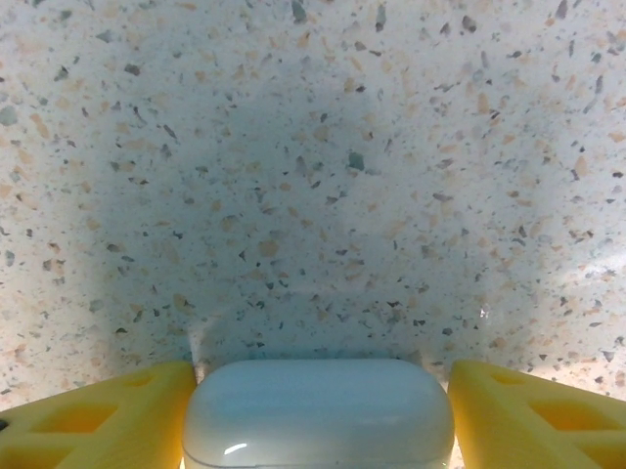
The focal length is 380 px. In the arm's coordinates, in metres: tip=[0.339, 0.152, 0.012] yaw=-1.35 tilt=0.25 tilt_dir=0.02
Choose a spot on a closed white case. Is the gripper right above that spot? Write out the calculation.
Closed white case: pixel (318, 415)
Going straight down, the gripper lands at: (320, 380)
Gap right in the image ≈ -0.002 m
Gap up in the image ≈ 0.006 m, after correcting for the viewing angle (in raw pixels, the point is below the landing spot)
Image right, in the arm's axes = (cos(yaw), sin(yaw)) = (cos(-1.35), sin(-1.35)) = (0.219, -0.976)
Image up, in the arm's axes = (-sin(yaw), cos(yaw)) = (0.976, 0.219)
Move = gap right × image right + gap up × image up = -0.002 × (0.219, -0.976) + 0.006 × (0.976, 0.219) = (0.005, 0.003) m
New position = tip + move = (0.339, 0.152) + (0.005, 0.003) = (0.344, 0.155) m
Length of the move = √(0.005² + 0.003²) = 0.006 m
Lined up (within 0.02 m)? 0.006 < 0.02, so yes
